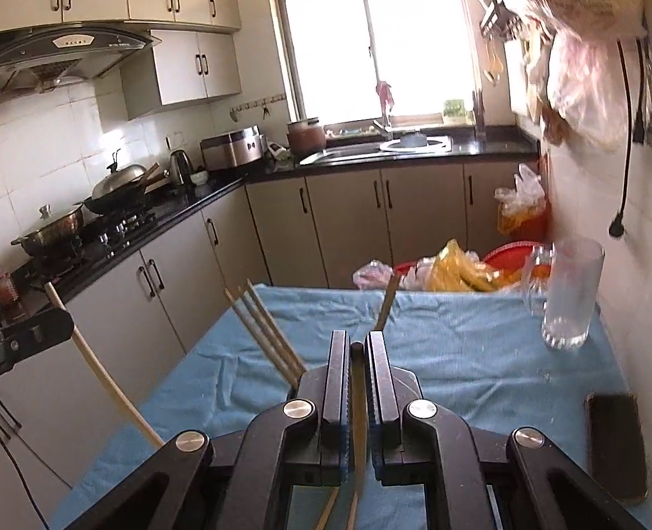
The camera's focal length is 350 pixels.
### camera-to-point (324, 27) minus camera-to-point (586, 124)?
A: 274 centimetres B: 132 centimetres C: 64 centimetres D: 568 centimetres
B

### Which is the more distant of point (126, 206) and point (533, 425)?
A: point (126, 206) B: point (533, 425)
A

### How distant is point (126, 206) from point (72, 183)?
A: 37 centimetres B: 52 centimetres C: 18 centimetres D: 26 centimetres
A

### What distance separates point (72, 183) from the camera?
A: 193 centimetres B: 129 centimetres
B

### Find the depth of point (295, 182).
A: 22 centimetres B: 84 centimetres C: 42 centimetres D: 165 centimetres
D

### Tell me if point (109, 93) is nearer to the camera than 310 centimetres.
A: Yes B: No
A

